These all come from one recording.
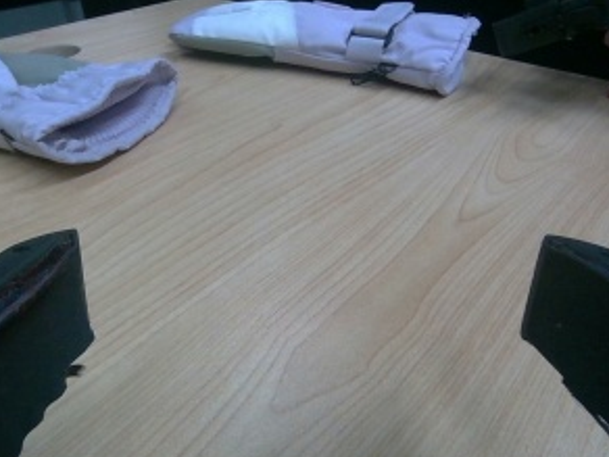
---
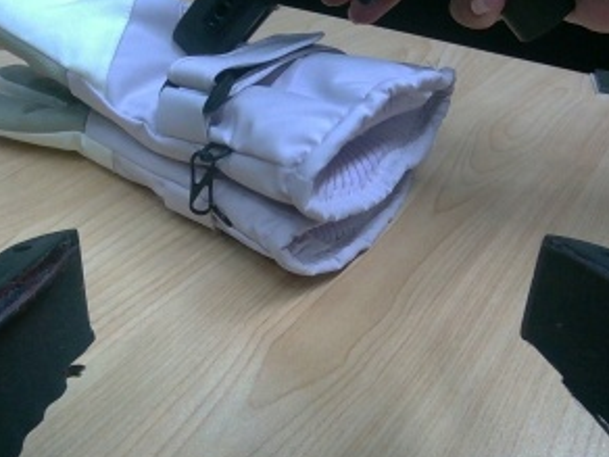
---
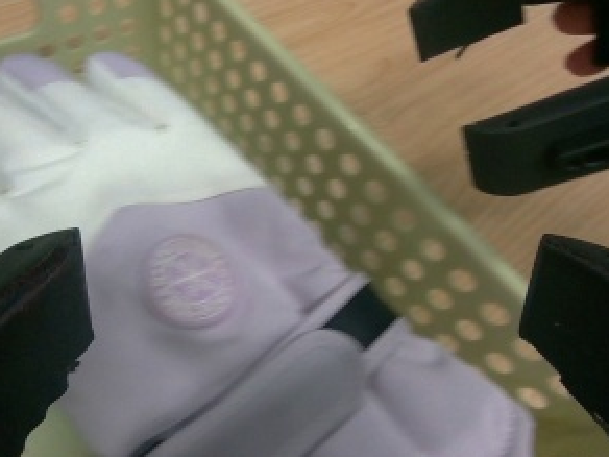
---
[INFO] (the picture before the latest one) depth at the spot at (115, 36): 18.9 cm
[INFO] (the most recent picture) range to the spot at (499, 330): 16.2 cm
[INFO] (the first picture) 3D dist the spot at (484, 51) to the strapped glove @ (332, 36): 18.6 cm
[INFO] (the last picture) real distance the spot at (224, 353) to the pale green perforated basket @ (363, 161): 8.8 cm
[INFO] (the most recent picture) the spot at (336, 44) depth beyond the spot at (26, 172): 19.4 cm
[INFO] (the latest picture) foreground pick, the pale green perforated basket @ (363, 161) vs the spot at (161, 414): The spot at (161, 414)
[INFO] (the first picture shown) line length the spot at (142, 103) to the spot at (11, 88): 7.6 cm
